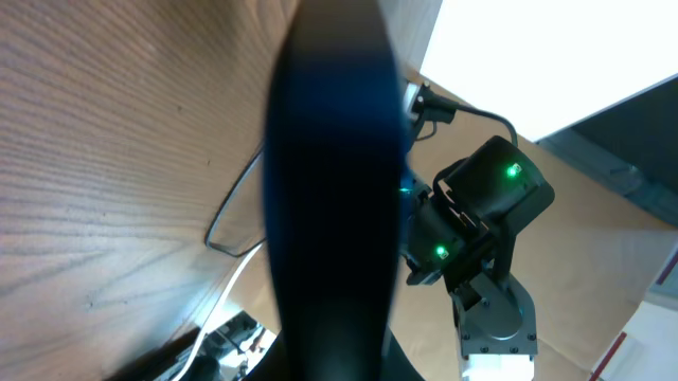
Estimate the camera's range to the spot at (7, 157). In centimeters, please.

It's about 13.4 centimeters away.

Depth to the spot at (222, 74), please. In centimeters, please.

Depth: 21.9 centimeters.

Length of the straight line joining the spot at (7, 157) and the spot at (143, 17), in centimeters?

Just about 7.8 centimeters.

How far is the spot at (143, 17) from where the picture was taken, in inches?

Roughly 5.8 inches.

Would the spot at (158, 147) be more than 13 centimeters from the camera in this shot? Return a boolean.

True

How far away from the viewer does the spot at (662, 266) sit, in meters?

Close to 0.826 meters.

